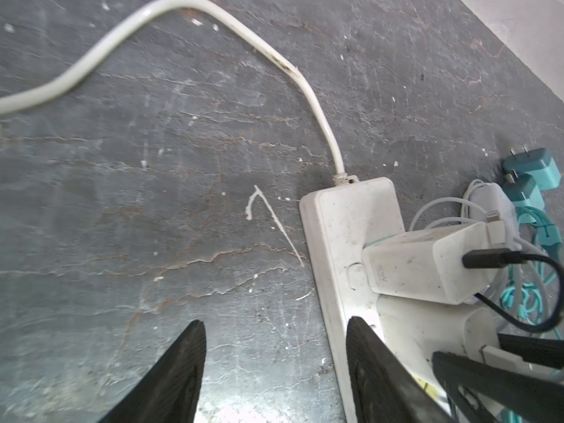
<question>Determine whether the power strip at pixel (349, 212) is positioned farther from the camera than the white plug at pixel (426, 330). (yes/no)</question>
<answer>Yes.</answer>
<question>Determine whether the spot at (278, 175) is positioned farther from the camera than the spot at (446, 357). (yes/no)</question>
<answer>Yes.</answer>
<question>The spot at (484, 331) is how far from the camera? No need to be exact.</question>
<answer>13 cm.</answer>
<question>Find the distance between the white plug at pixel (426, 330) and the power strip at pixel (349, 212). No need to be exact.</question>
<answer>8 cm.</answer>
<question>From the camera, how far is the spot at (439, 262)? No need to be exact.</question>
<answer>13 cm.</answer>
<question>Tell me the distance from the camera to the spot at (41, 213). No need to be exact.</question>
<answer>13 cm.</answer>
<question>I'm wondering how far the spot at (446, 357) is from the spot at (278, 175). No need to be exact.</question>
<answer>15 cm.</answer>
